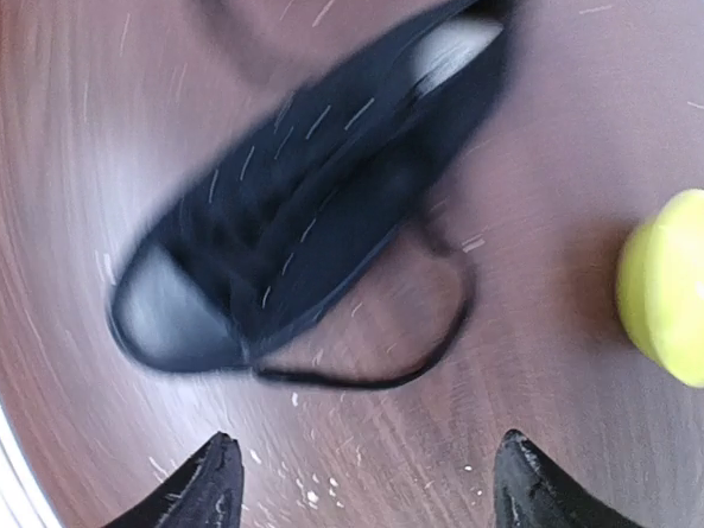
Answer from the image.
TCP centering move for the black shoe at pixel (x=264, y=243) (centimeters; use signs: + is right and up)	[-3.9, +2.5]
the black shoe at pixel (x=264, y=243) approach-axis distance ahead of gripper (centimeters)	7.6
